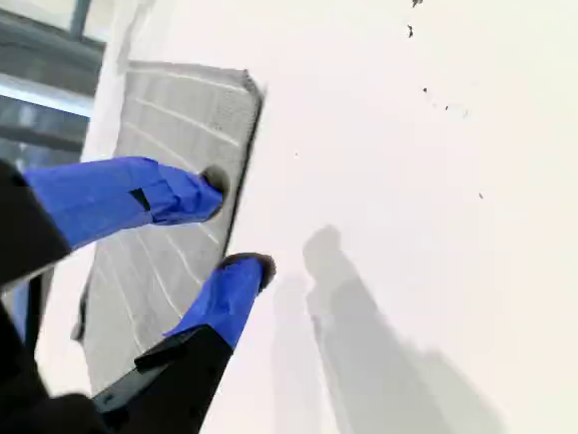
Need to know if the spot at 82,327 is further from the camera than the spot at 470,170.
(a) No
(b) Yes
b
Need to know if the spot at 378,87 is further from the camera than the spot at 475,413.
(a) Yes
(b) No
a
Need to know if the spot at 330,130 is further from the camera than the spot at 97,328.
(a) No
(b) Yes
a
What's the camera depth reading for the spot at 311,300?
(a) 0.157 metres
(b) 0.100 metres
a
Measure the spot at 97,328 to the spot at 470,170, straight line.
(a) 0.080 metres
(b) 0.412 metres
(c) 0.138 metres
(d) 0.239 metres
b
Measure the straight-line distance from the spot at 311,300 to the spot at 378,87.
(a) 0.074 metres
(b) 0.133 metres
a
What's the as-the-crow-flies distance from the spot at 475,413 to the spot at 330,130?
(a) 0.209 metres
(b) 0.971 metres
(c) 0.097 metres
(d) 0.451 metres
c
